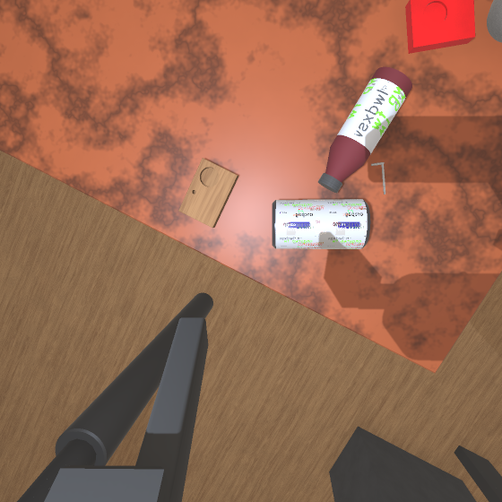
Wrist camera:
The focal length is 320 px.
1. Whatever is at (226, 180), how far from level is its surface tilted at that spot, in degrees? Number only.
0
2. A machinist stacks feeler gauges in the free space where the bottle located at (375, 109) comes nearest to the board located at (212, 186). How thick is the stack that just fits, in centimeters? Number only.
11.1
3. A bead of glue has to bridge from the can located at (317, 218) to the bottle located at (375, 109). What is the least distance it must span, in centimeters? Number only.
0.9
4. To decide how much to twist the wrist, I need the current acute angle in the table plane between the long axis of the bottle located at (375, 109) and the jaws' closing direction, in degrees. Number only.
59
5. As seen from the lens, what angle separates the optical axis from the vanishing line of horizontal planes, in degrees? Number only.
81
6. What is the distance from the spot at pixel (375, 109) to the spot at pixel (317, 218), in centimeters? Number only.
14.8
